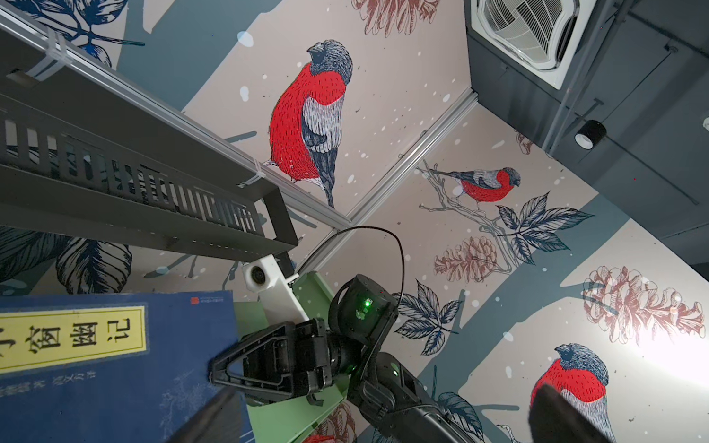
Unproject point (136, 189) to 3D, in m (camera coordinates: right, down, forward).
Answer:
(-0.239, -0.034, 0.380)

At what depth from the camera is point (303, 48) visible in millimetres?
511

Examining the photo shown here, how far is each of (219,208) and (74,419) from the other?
326mm

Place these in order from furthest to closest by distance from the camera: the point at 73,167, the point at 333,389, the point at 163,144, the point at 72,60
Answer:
the point at 333,389 → the point at 163,144 → the point at 73,167 → the point at 72,60

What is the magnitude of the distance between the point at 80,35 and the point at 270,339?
0.341 meters

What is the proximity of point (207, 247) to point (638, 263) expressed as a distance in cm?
87.4

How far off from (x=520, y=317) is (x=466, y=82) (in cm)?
61.4

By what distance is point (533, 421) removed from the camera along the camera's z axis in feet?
0.294

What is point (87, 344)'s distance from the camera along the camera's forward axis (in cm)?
21.8

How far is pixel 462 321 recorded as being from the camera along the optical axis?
803 mm

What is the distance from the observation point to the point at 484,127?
0.884 m

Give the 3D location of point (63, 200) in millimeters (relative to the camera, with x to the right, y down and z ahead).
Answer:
(-218, -15, 264)

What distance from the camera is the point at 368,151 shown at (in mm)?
809

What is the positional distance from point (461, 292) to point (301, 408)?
519 millimetres

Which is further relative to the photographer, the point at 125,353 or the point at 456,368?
the point at 456,368

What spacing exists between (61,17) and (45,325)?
28.4 centimetres

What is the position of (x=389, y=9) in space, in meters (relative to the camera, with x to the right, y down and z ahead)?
(0.065, -0.353, 0.560)

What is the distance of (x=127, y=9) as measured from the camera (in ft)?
1.156

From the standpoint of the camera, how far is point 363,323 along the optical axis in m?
0.390

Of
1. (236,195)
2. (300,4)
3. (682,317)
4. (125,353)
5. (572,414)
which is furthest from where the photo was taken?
(682,317)

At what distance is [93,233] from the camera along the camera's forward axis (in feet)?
1.034

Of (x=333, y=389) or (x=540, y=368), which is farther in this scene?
(x=540, y=368)
